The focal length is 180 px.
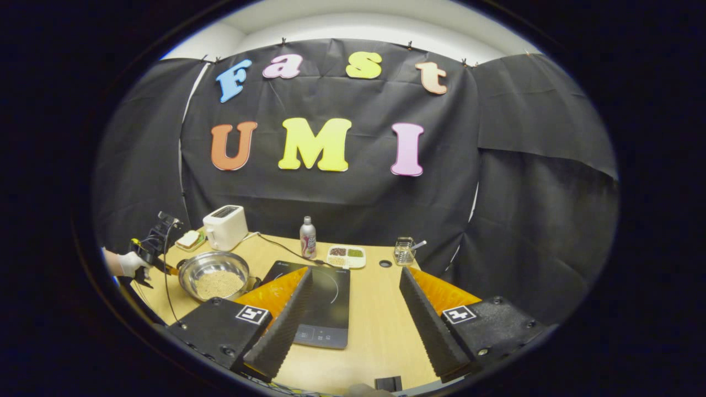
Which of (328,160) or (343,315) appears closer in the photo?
(343,315)

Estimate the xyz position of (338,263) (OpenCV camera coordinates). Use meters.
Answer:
(-0.053, 0.250, 0.608)

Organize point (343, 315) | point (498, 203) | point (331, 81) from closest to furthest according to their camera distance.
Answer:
point (343, 315) → point (498, 203) → point (331, 81)

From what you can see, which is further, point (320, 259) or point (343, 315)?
point (320, 259)

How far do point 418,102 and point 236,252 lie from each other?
1.11 meters

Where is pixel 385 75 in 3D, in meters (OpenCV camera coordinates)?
(0.162, -0.727, 0.665)

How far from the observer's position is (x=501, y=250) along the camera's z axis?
53.1cm

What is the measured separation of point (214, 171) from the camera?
28.75 inches

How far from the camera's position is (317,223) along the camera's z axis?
0.84 meters

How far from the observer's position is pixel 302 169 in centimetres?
77.7

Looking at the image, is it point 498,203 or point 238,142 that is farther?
point 238,142

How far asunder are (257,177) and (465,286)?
48.15 inches

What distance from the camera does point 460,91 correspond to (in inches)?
25.20

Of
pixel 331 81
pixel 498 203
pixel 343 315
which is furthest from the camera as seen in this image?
pixel 331 81

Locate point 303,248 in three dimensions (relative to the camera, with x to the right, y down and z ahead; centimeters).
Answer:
(-17.9, 19.2, 60.7)

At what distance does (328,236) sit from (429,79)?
3.567 feet

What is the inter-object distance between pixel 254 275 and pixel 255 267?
4.6 cm

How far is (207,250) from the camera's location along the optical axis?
0.54m

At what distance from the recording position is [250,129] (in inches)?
27.37

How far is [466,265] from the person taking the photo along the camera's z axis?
0.73m

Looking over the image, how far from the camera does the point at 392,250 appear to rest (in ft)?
2.38

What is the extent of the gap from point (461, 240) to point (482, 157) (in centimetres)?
50.7

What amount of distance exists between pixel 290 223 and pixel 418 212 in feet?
2.04
